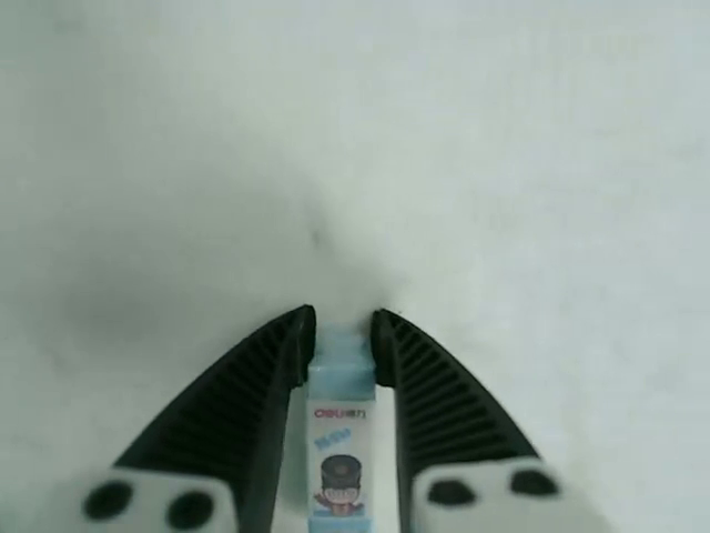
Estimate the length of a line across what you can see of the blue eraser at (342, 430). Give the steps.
True size ≈ 1.8 cm
Endpoints: (307, 429), (373, 431)
Apparent size = sqrt((373 - 307)^2 + (431 - 429)^2) = 66 px
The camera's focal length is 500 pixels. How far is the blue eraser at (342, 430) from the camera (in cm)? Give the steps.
Depth = focal length * true size / apparent size = 500 * 1.8 / 66 = 13.6 cm
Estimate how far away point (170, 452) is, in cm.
9.0
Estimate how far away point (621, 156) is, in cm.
16.5
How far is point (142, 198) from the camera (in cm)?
15.8
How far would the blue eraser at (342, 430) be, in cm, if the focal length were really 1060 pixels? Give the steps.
Depth = focal length * true size / apparent size = 1060 * 1.8 / 66 = 28.9 cm
